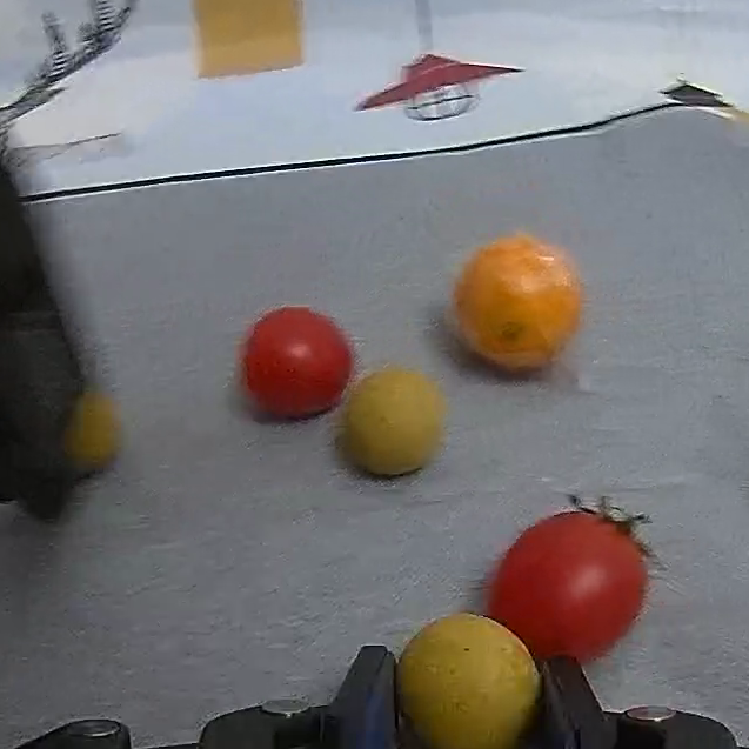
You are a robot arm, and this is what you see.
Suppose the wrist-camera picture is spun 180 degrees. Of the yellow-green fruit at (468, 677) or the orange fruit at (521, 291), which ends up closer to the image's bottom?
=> the orange fruit
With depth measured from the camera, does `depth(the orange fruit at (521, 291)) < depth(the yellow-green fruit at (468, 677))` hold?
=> no
